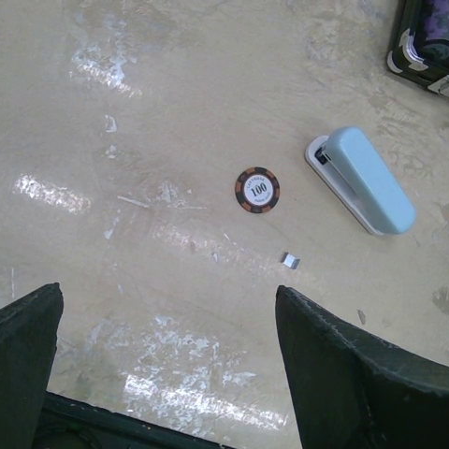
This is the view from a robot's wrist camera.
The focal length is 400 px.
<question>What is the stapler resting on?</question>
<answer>The stapler is resting on a scuffed, shiny beige surface.</answer>
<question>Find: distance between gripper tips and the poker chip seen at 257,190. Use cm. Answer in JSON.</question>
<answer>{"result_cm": 21.4}</answer>
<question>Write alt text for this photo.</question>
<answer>A gripper's dark fingers reach over a worn beige surface with a few small items on it.</answer>
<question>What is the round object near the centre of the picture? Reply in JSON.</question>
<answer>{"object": "poker chip"}</answer>
